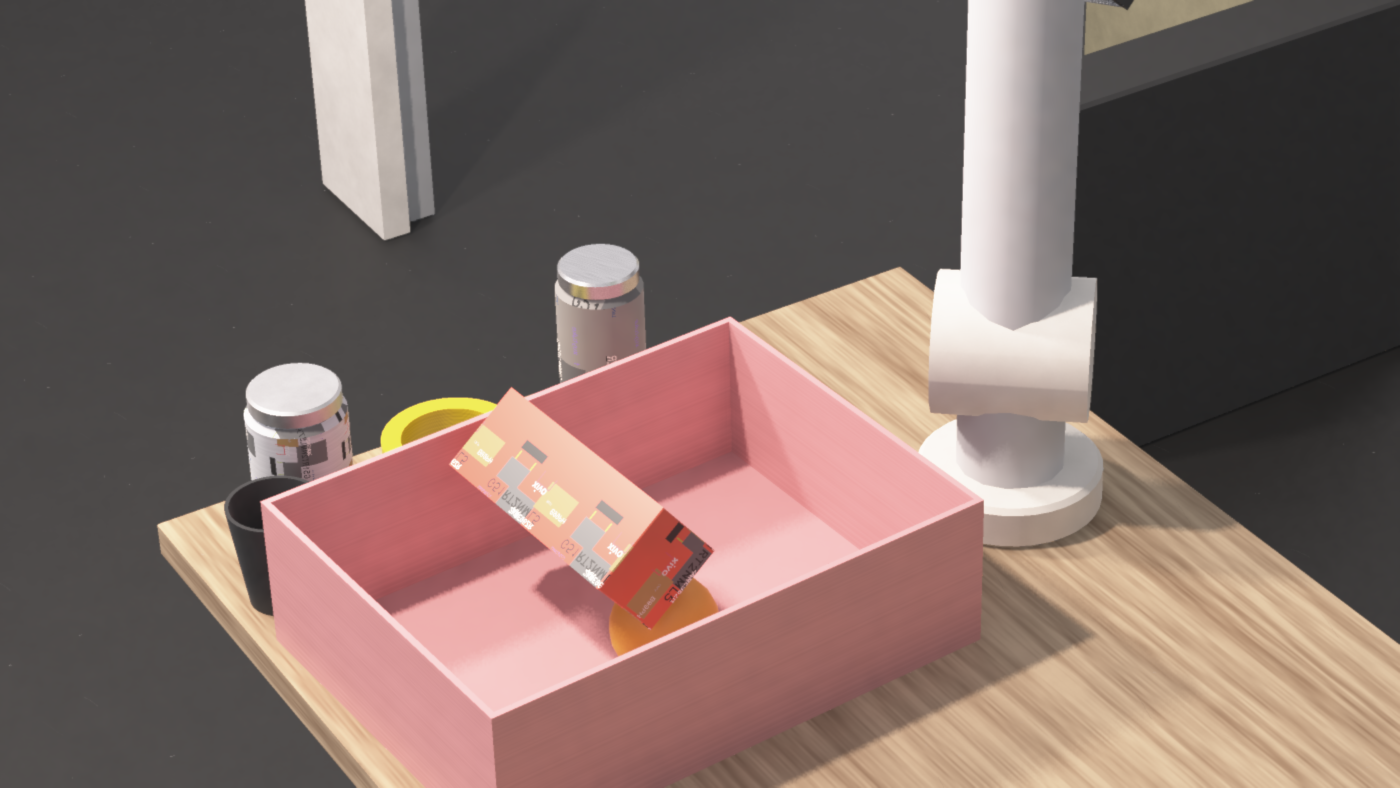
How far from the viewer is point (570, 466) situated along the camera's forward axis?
2324mm

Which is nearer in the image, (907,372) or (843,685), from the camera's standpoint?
(843,685)

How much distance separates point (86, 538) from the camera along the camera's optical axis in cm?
365.3

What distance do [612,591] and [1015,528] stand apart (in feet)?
1.176

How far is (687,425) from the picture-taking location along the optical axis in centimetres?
255.7

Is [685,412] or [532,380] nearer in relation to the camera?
[685,412]

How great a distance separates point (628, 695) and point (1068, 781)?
304 mm

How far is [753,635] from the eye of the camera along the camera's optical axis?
88.76 inches

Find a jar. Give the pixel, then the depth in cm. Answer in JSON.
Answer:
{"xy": [598, 309], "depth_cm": 255.9}

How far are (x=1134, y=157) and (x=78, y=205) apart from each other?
4.697 feet

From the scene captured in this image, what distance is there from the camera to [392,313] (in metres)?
4.024

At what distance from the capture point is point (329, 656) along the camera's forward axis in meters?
2.342

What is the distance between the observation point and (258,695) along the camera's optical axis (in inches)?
134.50

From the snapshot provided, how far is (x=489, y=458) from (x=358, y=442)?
56.90 inches

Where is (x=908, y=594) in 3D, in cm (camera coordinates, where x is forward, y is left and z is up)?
(233.0, -14.3, -13.8)

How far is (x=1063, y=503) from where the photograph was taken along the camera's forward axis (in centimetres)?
247.7

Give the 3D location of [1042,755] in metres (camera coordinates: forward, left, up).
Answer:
(2.288, -0.231, -0.244)

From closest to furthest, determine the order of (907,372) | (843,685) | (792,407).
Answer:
(843,685), (792,407), (907,372)
